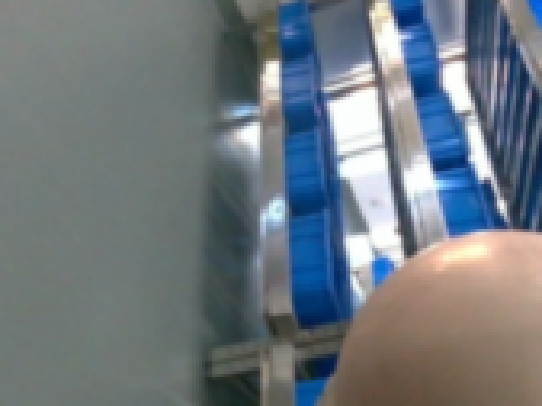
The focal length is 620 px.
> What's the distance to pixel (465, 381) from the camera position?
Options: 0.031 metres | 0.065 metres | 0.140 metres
0.065 metres
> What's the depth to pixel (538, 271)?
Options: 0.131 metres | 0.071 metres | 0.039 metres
0.071 metres
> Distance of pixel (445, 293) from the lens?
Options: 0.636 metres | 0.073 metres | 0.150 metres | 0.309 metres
0.073 metres
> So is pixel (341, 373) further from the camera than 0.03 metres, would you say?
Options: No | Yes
Yes
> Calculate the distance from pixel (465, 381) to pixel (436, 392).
0.004 metres
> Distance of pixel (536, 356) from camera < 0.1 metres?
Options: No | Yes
Yes
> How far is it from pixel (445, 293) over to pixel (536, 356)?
0.013 metres
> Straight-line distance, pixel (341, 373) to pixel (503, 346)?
0.023 metres
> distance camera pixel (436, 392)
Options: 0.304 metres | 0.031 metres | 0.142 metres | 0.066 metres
0.066 metres
